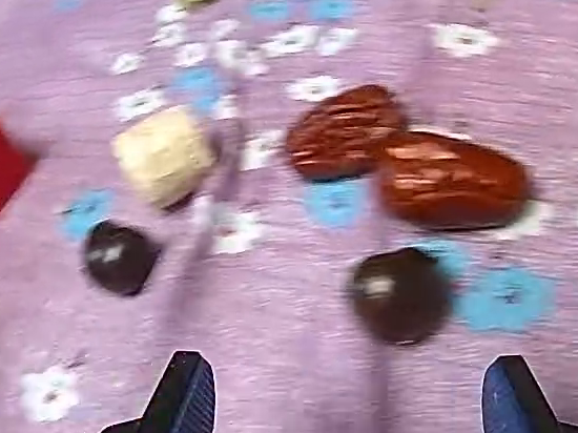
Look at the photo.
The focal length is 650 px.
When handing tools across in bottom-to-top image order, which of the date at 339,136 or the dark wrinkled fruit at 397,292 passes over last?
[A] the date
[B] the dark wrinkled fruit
A

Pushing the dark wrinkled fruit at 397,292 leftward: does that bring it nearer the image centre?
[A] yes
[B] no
A

